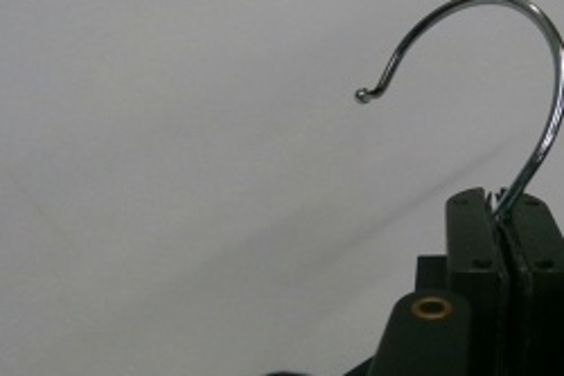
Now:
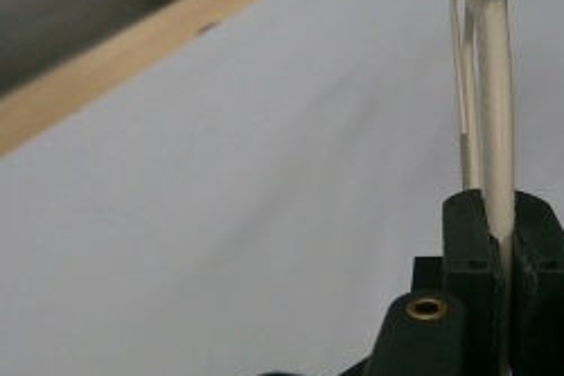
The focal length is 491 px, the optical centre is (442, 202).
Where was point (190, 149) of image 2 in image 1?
[199, 92]
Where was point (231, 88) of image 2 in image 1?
out of view
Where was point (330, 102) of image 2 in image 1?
[477, 83]
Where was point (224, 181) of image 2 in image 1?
[236, 185]
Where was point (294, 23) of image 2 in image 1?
out of view
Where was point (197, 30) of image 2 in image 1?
out of view
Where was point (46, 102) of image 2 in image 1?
out of view
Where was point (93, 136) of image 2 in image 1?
[43, 1]
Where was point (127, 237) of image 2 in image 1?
[5, 250]
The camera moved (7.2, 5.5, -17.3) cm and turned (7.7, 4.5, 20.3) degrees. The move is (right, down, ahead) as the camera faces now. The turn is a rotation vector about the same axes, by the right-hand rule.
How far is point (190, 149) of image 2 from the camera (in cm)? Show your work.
In image 1: (199, 92)
Lens distortion: small
Without the rotation = (199, 92) rotated by (-7.7, -4.5, -20.3) degrees = (140, 255)
Parallax in y = 255 - 149 = 106 px
Pixels from centre = 255 - 202 = 53 px
Depth = (focal length · move down - pixels from centre · move ahead) / parallax = (491 · 5.5 - 53 · (-17.3)) / 106 = (2700.5 - (-916.9)) / 106 = 3617.4 / 106 = 34.1 cm
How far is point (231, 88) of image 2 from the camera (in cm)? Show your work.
In image 1: out of view, so can't triangulate
Depth ≈ 38.3 cm
